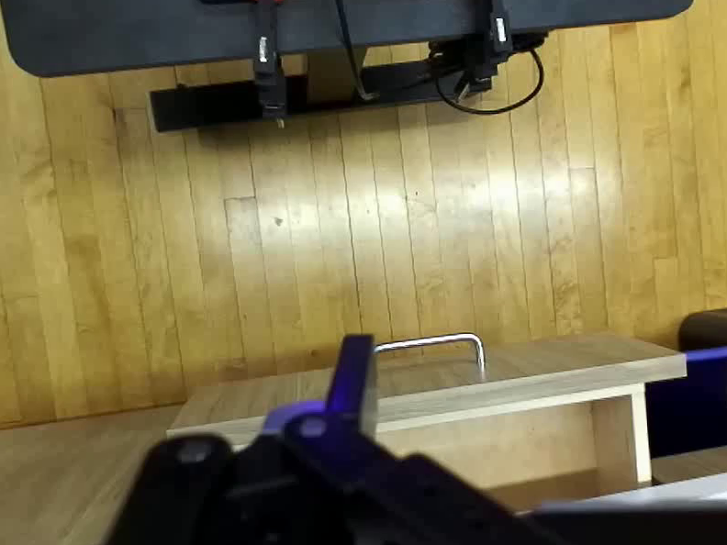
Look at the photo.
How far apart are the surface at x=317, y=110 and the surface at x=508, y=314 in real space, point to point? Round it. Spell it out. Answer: Fifty-five centimetres.
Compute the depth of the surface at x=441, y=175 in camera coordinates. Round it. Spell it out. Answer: One hundred thirty-five centimetres.
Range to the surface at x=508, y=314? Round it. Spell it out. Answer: One hundred thirty-seven centimetres.
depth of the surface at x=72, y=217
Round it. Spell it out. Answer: One hundred twenty-eight centimetres.
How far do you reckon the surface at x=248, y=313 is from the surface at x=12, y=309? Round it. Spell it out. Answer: Forty-one centimetres.
